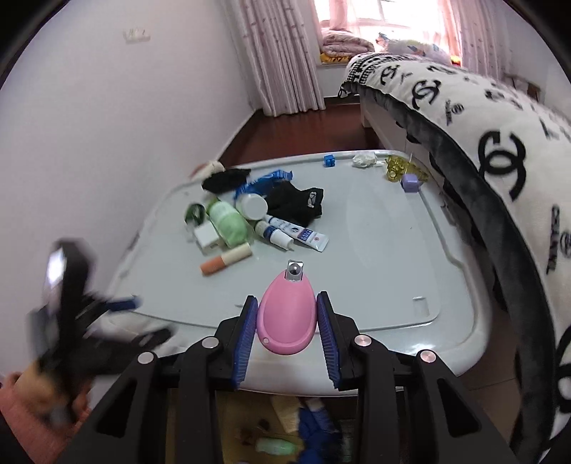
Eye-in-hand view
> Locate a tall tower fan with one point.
I don't see the tall tower fan anywhere in the frame.
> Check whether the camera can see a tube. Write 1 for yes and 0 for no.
1
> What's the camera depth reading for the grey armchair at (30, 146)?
I can't find the grey armchair in this picture.
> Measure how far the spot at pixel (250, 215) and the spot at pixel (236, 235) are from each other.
3.6 centimetres
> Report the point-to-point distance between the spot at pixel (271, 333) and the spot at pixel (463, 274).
26.6 centimetres
